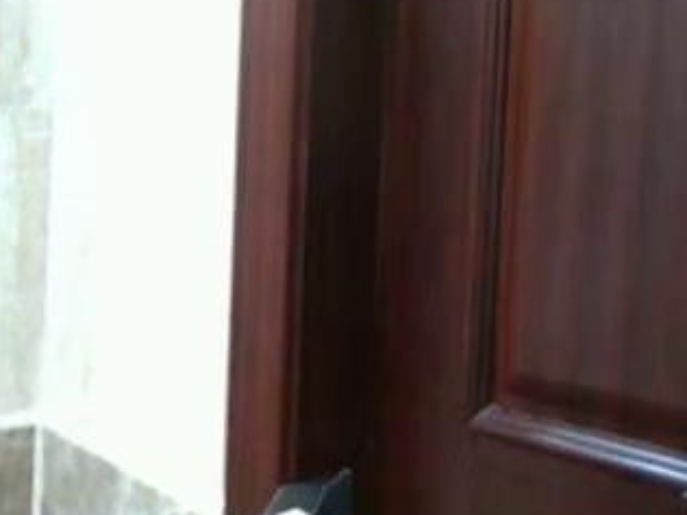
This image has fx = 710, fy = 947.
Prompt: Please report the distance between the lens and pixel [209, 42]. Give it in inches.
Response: 29.1 in, roughly.

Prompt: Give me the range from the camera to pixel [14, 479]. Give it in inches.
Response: Pixel [14, 479] sits about 36.2 in away.

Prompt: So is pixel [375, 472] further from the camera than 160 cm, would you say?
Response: no

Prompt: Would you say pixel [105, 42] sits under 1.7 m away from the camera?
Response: yes

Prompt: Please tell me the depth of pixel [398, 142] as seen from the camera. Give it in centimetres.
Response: Depth: 67.1 cm.

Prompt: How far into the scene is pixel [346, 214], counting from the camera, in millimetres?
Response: 667 mm, roughly.

